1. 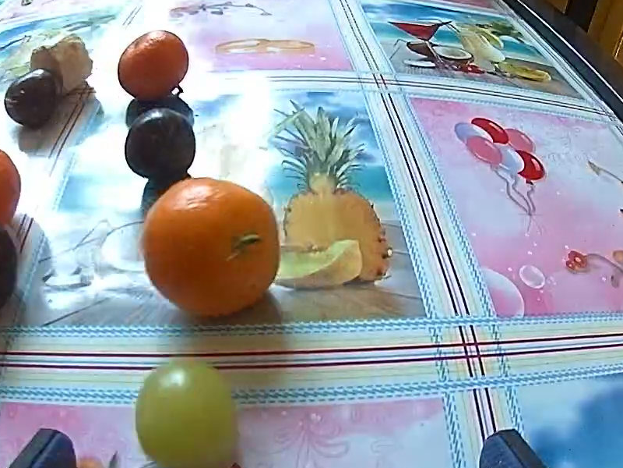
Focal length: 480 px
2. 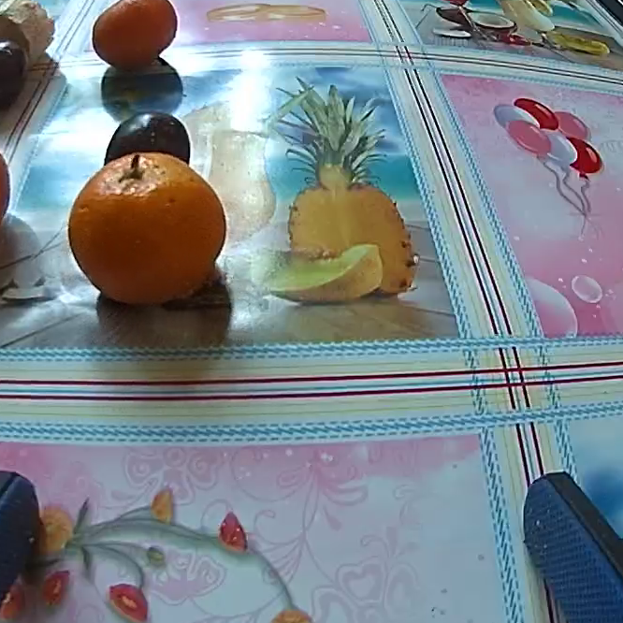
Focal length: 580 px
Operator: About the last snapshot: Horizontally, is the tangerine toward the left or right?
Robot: Left
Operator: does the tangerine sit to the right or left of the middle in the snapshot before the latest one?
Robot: Left
